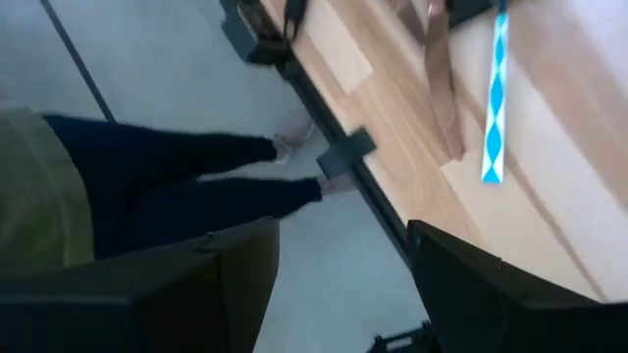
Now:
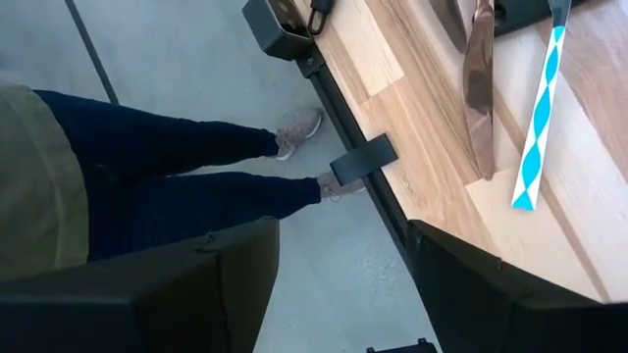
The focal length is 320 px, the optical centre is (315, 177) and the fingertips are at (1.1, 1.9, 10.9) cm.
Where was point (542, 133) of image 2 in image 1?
[499, 112]
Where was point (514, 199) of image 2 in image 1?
[483, 174]
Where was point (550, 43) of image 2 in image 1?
[496, 30]
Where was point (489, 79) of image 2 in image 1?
[448, 67]
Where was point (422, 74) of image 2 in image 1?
[389, 68]
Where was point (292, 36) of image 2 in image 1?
[269, 44]
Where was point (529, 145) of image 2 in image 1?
[490, 124]
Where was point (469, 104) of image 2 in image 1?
[433, 92]
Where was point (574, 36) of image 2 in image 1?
[518, 21]
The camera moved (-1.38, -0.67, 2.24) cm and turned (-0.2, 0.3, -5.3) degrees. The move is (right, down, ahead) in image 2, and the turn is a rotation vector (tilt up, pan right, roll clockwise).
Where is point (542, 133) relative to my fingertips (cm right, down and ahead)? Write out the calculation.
In image 1: (499, 112)
Lens distortion: small
With the camera's turn undone = (499, 112) rotated by (0.2, -0.3, 5.3) degrees = (502, 128)
Shift in x = 502 − 542 = -40 px
Pixels from centre = 502 − 315 = 187 px
Depth = (focal length × move right − pixels from centre × move ahead) / shift = (320 × (-1.38) − 187 × 2.24) / (-40) = (-441.6 − 418.88) / (-40) = -860.48 / (-40) = 21.5 cm
Right of the camera ≈ 15.4 cm
Down from the camera ≈ -2.9 cm
From the fingertips = (right, down, depth) − fingertips = (15.4, -2.9, 21.5) − (1.1, 1.9, 10.9) = (14.3, -4.8, 10.6) cm
Between the fingers? no
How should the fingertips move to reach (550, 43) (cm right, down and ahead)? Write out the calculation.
In image 1: (496, 30)
Lens distortion: small
With the camera's turn undone = (496, 30) rotated by (0.2, -0.3, 5.3) degrees = (507, 46)
Shift in x = 507 − 550 = -43 px
Pixels from centre = 507 − 315 = 192 px
Depth = (focal length × move right − pixels from centre × move ahead) / shift = (320 × (-1.38) − 192 × 2.24) / (-43) = (-441.6 − 430.08) / (-43) = -871.68 / (-43) = 20.3 cm
Right of the camera ≈ 15.2 cm
Down from the camera ≈ -8.6 cm
From the fingertips = (right, down, depth) − fingertips = (15.2, -8.6, 20.3) − (1.1, 1.9, 10.9) = (14.1, -10.5, 9.4) cm
Between the fingers? no
